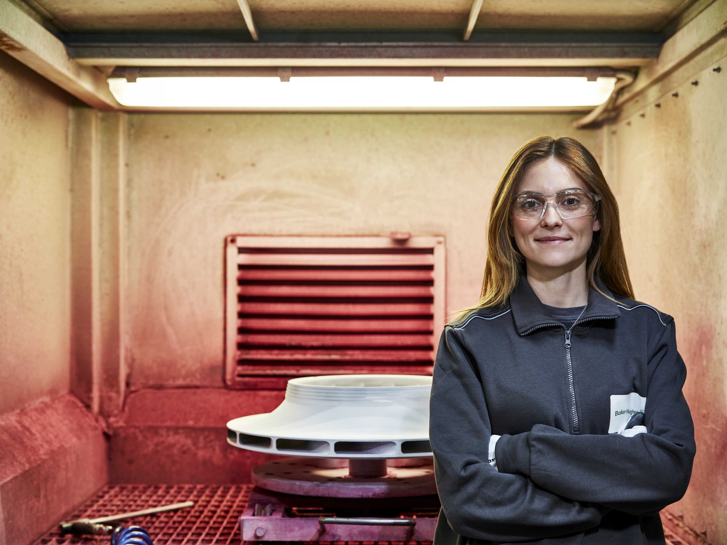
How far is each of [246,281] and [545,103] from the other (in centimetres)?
164

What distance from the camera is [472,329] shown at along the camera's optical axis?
1385 millimetres

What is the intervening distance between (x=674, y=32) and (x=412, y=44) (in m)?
1.00

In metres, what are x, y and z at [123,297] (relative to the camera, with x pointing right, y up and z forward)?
(-1.21, -0.13, 3.01)

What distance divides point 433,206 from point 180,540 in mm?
1869

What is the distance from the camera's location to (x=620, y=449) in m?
1.22

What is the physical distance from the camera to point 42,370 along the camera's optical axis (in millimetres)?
2632

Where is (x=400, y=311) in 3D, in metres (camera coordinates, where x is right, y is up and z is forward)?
(0.18, -0.20, 2.98)

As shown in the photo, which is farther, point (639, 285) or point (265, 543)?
point (639, 285)

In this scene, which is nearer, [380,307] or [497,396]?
[497,396]

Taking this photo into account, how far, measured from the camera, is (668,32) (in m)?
2.35

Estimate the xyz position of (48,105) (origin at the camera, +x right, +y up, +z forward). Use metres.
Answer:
(-1.42, 0.75, 2.68)

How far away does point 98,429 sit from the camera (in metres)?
2.87

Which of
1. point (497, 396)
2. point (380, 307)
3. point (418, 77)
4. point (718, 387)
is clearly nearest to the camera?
point (497, 396)

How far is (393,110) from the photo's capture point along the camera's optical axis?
9.85ft

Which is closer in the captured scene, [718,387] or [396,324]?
[718,387]

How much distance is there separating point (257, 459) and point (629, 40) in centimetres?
250

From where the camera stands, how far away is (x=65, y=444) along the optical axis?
255 centimetres

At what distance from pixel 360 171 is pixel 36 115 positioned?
4.86 feet

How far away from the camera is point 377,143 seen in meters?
3.02

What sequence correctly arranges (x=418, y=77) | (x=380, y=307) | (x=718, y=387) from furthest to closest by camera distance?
(x=380, y=307) > (x=418, y=77) > (x=718, y=387)

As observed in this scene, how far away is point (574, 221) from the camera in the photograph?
137 cm

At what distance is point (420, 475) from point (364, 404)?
1.20ft
